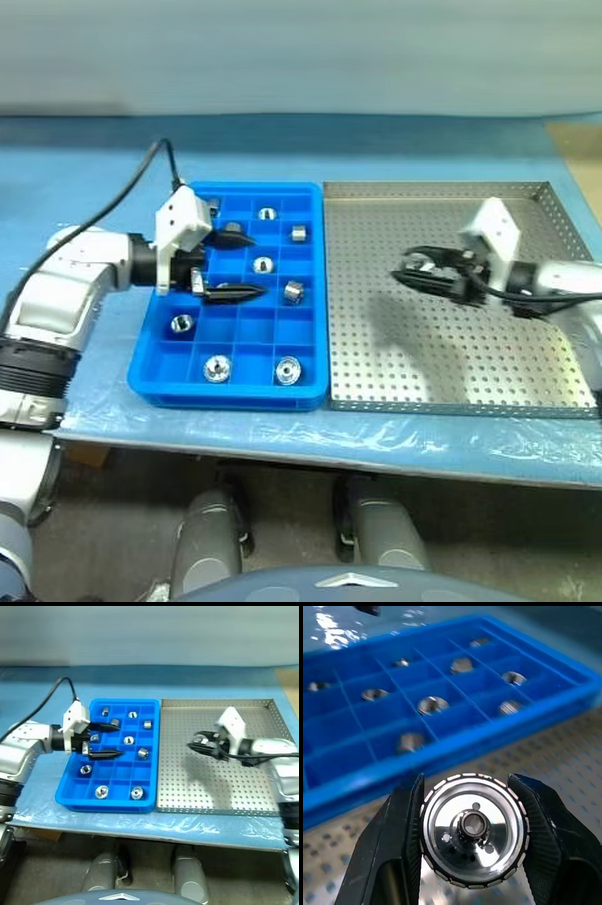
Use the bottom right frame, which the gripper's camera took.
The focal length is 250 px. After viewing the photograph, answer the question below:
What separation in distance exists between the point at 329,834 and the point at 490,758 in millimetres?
145

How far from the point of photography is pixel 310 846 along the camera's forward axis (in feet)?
0.57

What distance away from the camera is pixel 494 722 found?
0.21 meters

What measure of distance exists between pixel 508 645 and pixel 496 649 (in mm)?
21

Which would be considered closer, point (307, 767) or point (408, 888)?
point (408, 888)

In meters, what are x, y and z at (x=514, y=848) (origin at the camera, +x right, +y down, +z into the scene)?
(0.019, 0.029, 0.076)

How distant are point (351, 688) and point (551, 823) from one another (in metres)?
0.26

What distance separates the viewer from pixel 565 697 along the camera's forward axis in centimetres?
23.2

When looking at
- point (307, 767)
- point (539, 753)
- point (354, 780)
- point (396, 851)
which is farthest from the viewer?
point (539, 753)

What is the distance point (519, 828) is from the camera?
0.08m

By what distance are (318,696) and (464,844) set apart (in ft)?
0.81

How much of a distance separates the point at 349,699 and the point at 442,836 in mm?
241

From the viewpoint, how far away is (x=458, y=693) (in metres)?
0.26

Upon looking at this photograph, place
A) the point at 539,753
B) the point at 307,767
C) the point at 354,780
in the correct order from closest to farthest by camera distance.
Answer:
the point at 354,780
the point at 307,767
the point at 539,753

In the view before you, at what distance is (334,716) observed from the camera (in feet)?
0.76

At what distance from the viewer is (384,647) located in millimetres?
307

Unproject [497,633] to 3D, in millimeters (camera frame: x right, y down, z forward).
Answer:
(61, -167, 339)

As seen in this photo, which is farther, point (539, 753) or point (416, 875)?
point (539, 753)

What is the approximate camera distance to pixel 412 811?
2.90 inches

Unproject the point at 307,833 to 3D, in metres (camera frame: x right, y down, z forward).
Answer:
(-0.110, 0.059, 0.177)

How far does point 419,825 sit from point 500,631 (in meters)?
0.33

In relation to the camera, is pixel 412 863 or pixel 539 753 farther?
pixel 539 753

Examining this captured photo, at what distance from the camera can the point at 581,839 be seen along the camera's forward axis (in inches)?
2.54
